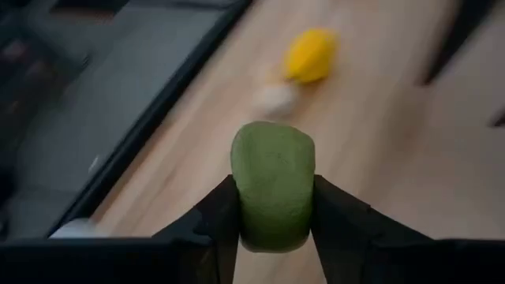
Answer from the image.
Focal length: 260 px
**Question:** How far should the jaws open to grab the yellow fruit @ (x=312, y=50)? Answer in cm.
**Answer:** 4.7 cm

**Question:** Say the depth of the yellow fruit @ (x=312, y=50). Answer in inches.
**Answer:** 10.0 in

